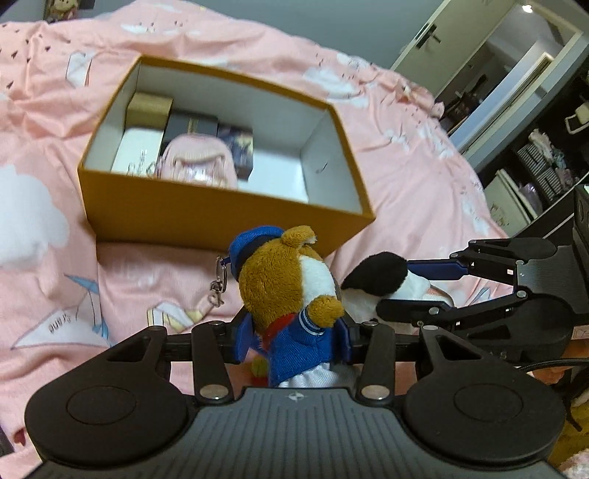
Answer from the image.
[INFO] farther item, the bed at pixel (405, 192) vs the point at (147, 75): The bed at pixel (405, 192).
